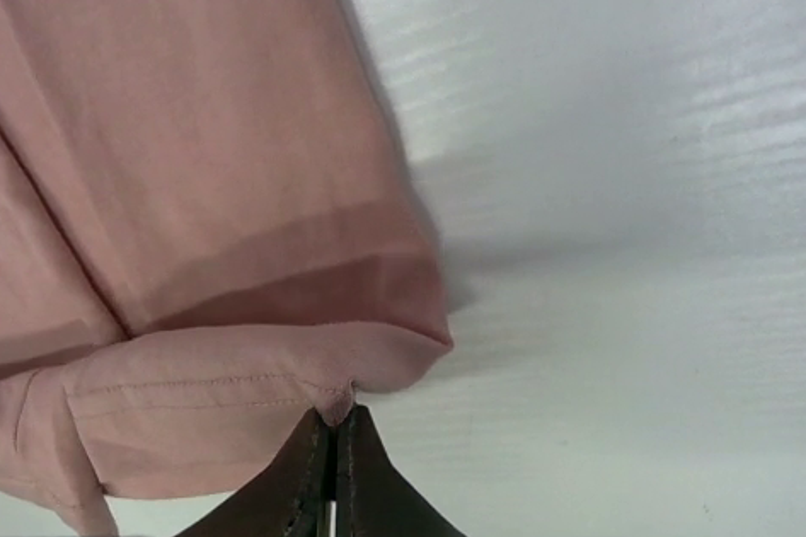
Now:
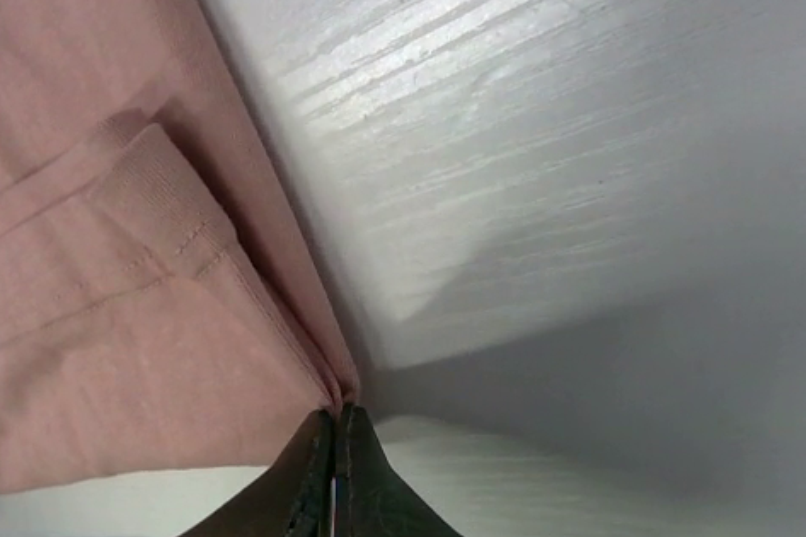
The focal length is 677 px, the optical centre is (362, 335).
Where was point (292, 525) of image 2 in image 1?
on the gripper
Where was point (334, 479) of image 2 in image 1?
on the gripper
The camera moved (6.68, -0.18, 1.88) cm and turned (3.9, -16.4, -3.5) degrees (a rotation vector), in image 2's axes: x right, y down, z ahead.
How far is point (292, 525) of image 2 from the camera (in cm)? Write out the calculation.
Match in image 1: it moves with the camera, so can't triangulate
Depth by eye ≈ 8.4 cm
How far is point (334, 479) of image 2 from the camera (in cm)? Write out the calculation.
Match in image 1: it moves with the camera, so can't triangulate
Depth by eye ≈ 10.8 cm
